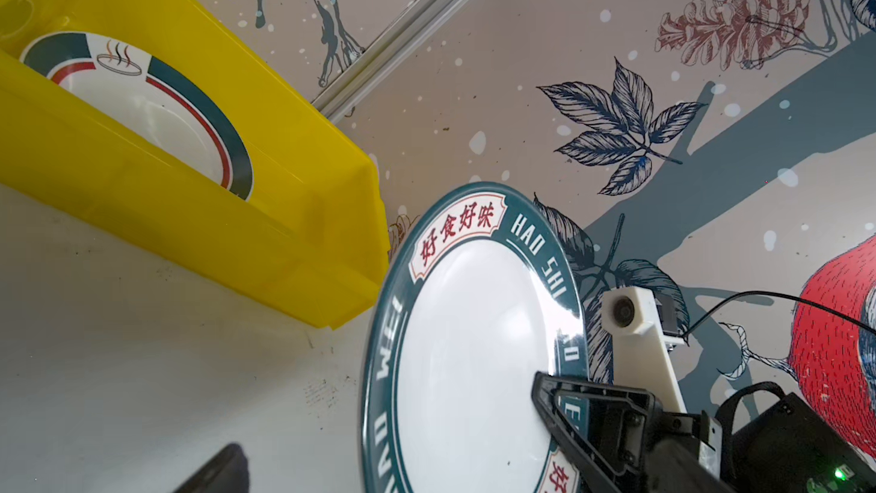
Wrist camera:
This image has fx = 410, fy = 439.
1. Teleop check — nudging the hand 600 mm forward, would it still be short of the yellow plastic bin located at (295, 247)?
no
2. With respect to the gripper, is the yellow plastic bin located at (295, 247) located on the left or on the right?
left
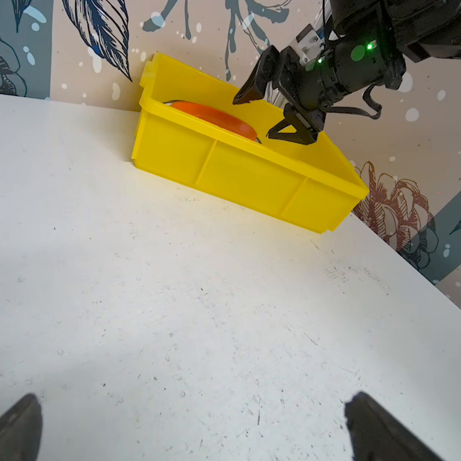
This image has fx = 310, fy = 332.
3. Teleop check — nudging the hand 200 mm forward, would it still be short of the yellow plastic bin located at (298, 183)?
yes
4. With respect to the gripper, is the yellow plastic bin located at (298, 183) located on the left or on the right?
right
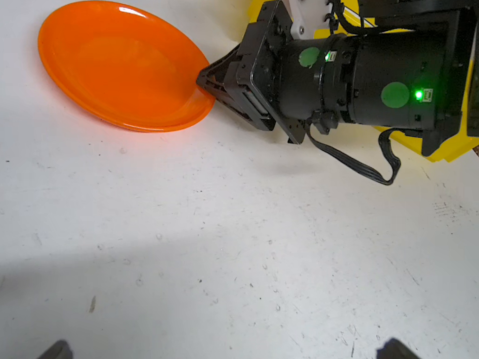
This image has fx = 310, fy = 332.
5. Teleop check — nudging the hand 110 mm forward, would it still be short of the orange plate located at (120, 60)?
yes
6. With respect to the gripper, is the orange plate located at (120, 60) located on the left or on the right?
left
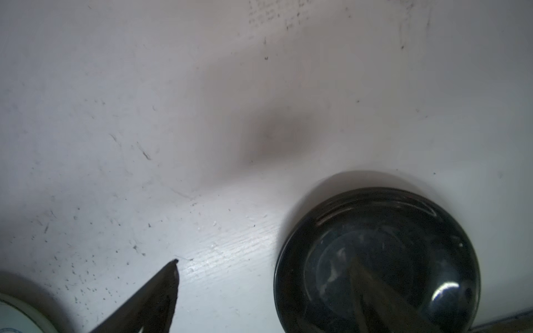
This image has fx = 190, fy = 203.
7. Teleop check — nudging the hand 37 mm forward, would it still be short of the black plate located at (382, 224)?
yes
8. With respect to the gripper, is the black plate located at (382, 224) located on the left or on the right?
right
